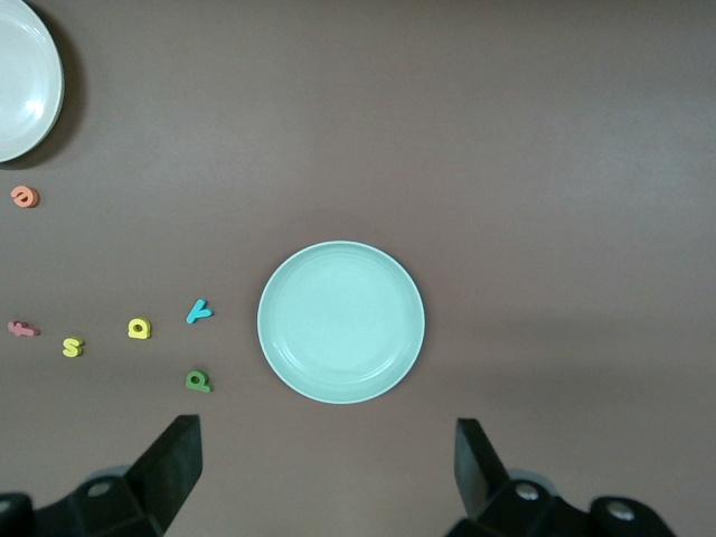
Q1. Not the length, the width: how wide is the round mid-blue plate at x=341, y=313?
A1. 20 cm

